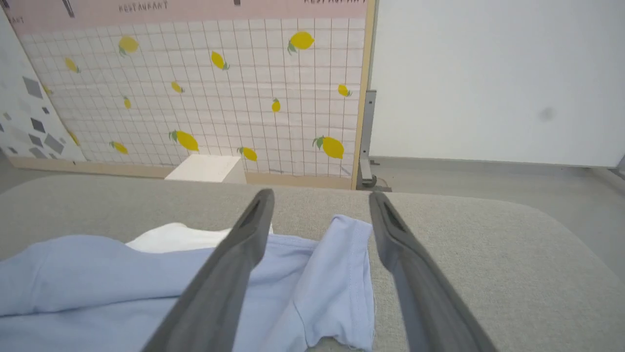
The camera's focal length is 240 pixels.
**How far does the spot at (229,129) lie from the point of view of this shot? (in mm)**
Approx. 918 millimetres

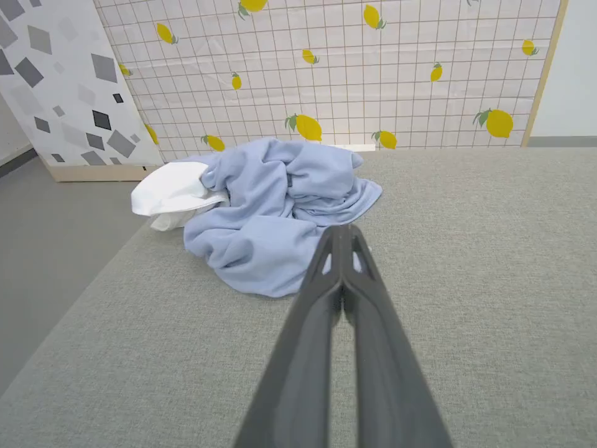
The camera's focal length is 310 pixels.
**How far does the spot at (333,161) lie from the point of view of this shot? (in mm)**
Approx. 290 millimetres

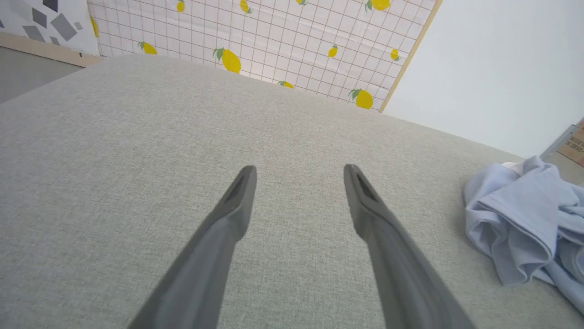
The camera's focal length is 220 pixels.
**How far does the spot at (423,71) lie from the point of view of this shot? (in mm)**
Approx. 930 millimetres

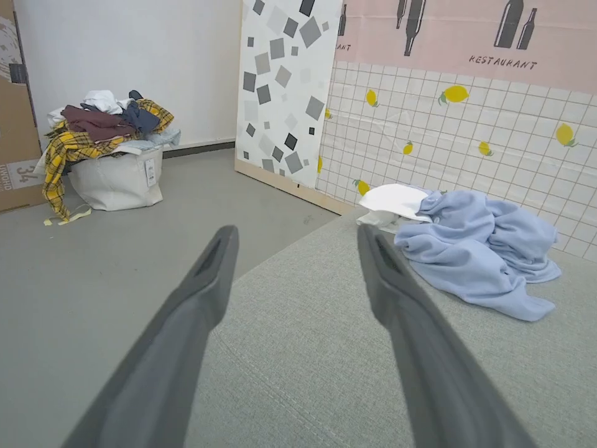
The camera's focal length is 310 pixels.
**How far does the spot at (360,170) lie from the point of view of this shot? (in mm)**
Approx. 1229 millimetres

